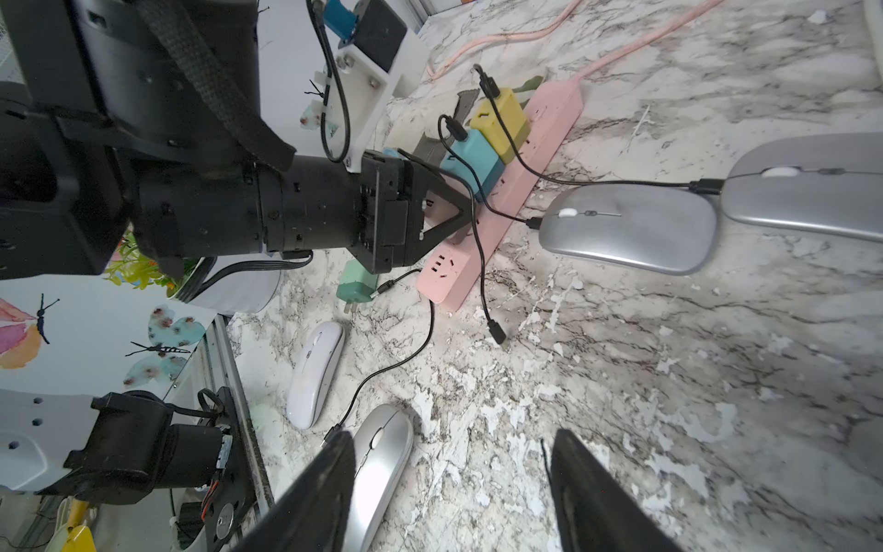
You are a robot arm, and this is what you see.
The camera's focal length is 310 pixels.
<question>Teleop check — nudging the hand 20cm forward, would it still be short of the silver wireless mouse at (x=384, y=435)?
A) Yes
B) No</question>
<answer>B) No</answer>
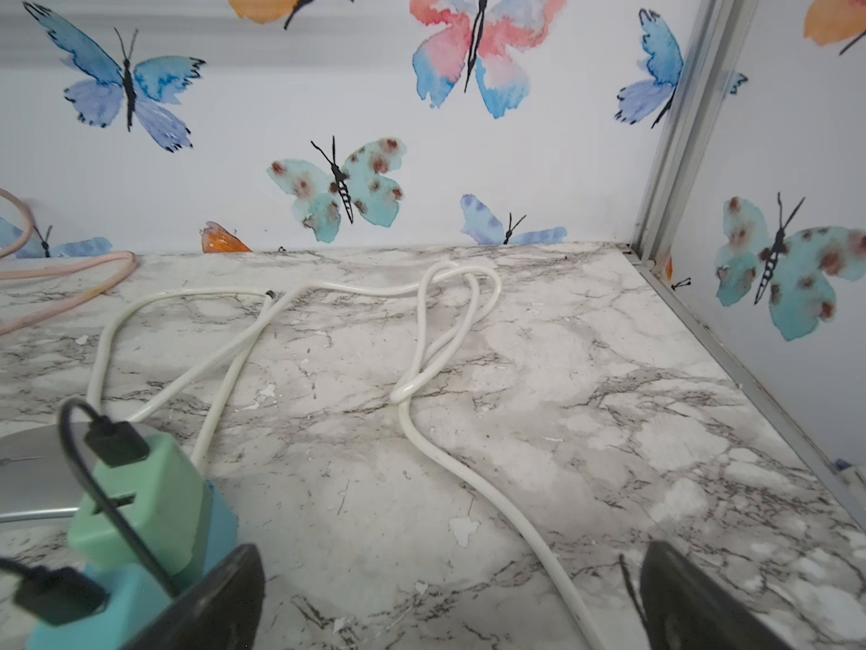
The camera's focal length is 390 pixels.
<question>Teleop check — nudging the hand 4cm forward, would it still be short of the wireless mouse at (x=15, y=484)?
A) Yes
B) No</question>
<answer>A) Yes</answer>
